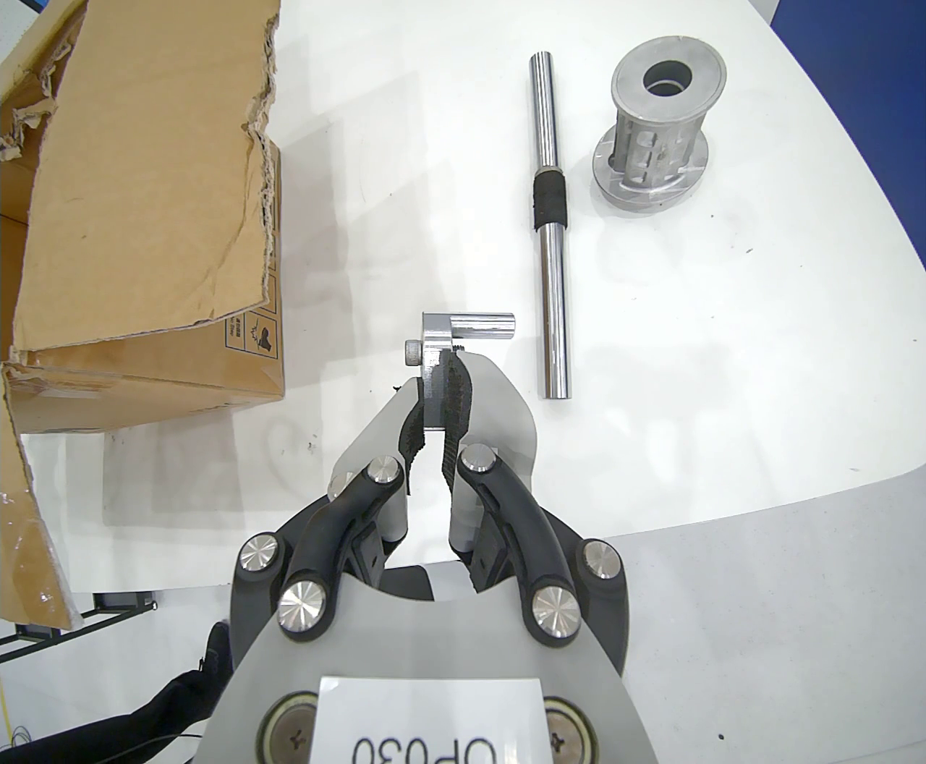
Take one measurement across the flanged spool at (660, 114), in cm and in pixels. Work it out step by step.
Actual size ≈ 8.0 cm
Edge pixels: (638, 213), (678, 35)
Size in pixels = sqrt((678 - 638)^2 + (213 - 35)^2) = 182 px
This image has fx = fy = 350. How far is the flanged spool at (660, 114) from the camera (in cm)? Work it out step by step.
Depth = focal length * actual size / size in pixels = 350 * 8.0 / 182 = 15.4 cm
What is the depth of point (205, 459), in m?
0.306
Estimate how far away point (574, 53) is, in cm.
21.7
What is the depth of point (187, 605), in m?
1.146
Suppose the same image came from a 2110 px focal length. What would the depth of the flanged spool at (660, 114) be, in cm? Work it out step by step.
Depth = focal length * actual size / size in pixels = 2110 * 8.0 / 182 = 92.7 cm
